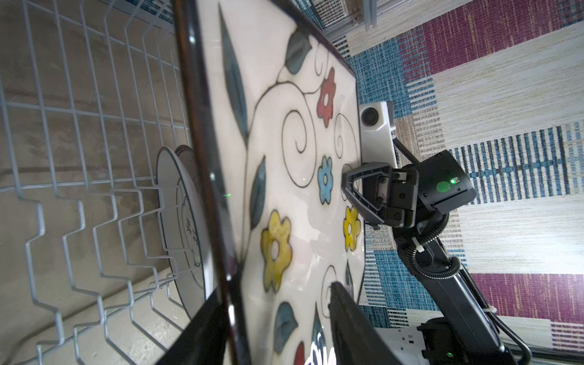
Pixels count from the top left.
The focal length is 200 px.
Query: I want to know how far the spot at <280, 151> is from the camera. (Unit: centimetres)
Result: 9.9 cm
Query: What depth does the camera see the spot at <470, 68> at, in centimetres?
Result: 53.6 cm
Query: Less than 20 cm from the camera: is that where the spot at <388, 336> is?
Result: no
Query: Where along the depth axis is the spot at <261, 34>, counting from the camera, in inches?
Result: 3.2 in
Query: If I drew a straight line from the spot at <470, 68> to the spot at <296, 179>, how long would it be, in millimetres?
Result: 701 mm
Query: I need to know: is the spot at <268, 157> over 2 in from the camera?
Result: yes
